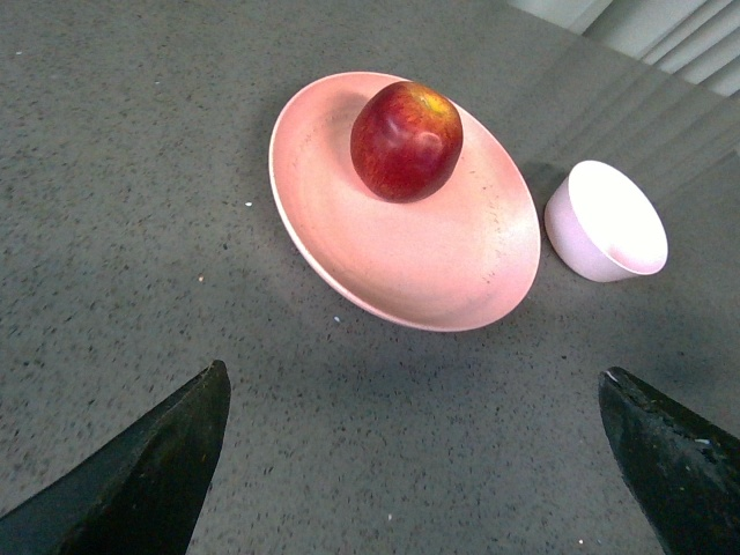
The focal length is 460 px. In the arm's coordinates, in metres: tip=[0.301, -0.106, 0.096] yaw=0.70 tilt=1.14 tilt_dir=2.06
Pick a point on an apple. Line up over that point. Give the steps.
Apple: pixel (407, 141)
Where the gripper would land: (239, 488)
Offset right in the picture ≈ 0.060 m
Offset up in the picture ≈ 0.207 m
Picture right, in the arm's axes = (cos(yaw), sin(yaw)) = (cos(0.70), sin(0.70)) = (0.765, 0.644)
Picture up, in the arm's axes = (-sin(yaw), cos(yaw)) = (-0.644, 0.765)
Move = offset right · picture right + offset up · picture up = 0.060 · (0.765, 0.644) + 0.207 · (-0.644, 0.765) = (-0.087, 0.197) m
Target = tip + move = (0.301, -0.106) + (-0.087, 0.197) = (0.214, 0.091) m
Length of the move = √((-0.087)² + 0.197²) = 0.215 m
Lined up before the move (within 0.02 m)? 0.215 ≥ 0.02, so no
